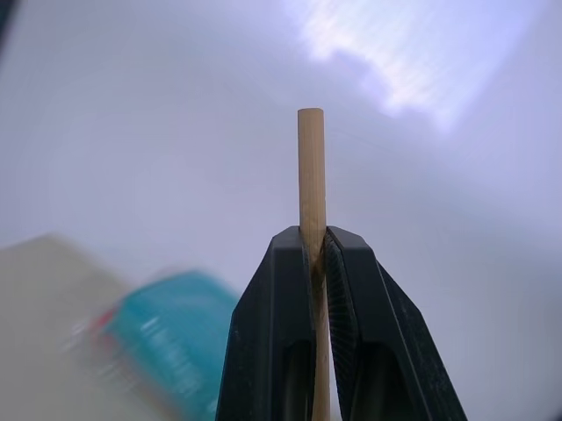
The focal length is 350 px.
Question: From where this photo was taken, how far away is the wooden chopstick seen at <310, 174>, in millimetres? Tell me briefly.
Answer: From the lens, the wooden chopstick seen at <310, 174> is about 101mm away.

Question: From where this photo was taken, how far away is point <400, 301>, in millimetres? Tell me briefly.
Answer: From the lens, point <400, 301> is about 69mm away.

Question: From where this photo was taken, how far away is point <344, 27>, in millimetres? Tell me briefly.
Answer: From the lens, point <344, 27> is about 533mm away.

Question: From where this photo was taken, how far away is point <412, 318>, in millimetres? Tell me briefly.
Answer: From the lens, point <412, 318> is about 66mm away.

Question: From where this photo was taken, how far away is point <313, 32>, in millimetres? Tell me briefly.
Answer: From the lens, point <313, 32> is about 543mm away.

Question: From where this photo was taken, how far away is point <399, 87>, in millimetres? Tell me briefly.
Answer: From the lens, point <399, 87> is about 539mm away.

